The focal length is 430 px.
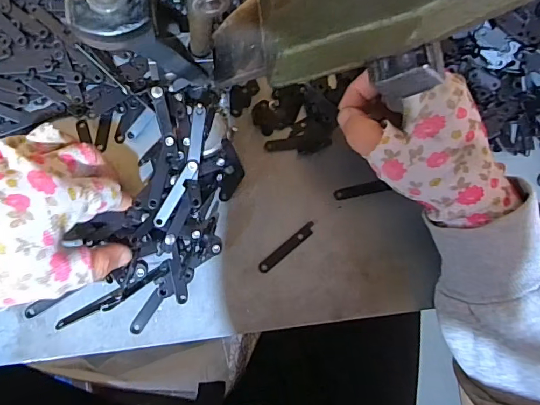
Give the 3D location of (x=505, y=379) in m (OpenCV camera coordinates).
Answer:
(0.159, 0.120, 0.303)

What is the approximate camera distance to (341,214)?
13.55 inches

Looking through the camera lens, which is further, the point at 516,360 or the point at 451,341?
the point at 451,341

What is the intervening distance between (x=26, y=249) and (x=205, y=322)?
0.458 ft

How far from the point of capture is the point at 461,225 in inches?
11.51

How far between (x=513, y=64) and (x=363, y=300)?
23.1 centimetres

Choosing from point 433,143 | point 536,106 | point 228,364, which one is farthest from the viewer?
point 228,364

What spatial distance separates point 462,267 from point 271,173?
0.493ft

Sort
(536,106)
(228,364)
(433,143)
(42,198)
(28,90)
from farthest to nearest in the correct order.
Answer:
(228,364), (536,106), (28,90), (433,143), (42,198)

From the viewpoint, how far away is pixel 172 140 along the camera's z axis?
301 mm

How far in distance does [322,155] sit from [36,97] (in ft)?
0.738

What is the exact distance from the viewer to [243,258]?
0.324 meters

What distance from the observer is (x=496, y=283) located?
28.8 cm

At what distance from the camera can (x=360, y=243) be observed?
342 mm

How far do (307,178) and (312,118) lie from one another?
0.048 meters

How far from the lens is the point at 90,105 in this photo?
1.054 ft

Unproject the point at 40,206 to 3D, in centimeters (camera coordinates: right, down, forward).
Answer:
(-12.3, 0.2, 22.3)

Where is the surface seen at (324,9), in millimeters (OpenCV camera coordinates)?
(19, -67, 151)

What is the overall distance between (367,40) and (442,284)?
0.232 m

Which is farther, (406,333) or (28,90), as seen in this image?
(406,333)

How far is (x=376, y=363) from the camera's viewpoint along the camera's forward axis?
1.736 feet

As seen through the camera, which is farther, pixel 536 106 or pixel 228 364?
pixel 228 364

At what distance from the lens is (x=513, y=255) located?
0.925 feet
